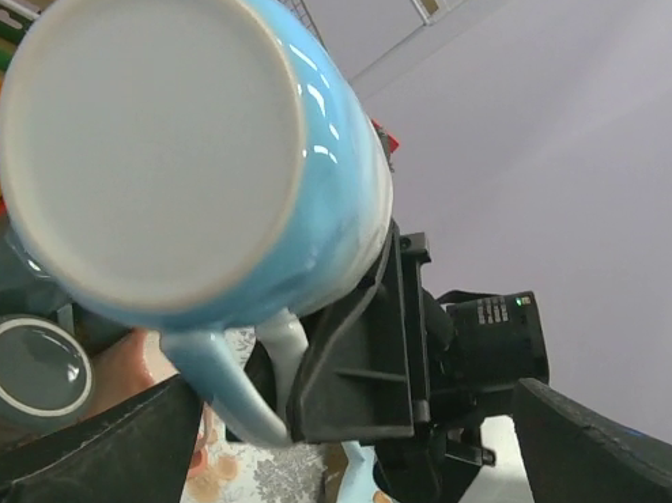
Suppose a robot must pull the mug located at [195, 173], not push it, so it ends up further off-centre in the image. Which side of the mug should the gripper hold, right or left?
left
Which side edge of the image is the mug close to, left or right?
left
